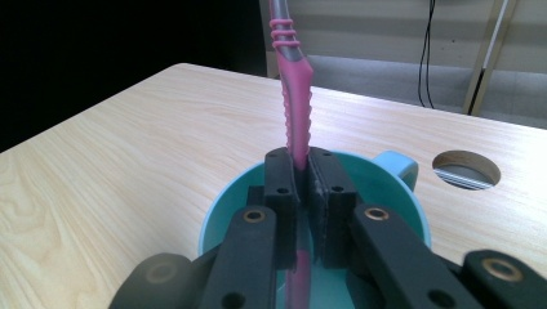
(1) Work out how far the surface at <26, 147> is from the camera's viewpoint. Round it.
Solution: about 43 centimeters
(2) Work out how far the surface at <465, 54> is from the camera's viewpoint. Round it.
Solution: about 122 centimeters
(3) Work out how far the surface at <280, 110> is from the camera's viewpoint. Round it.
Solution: about 38 centimeters
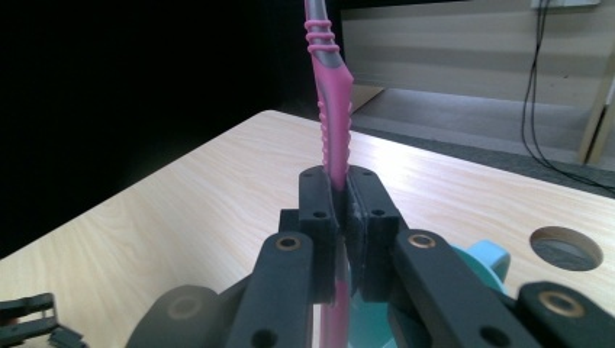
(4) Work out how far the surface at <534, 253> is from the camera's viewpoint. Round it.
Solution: about 28 centimeters
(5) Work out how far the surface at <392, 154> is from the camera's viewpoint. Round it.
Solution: about 45 centimeters
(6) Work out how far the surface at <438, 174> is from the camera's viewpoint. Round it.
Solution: about 39 centimeters
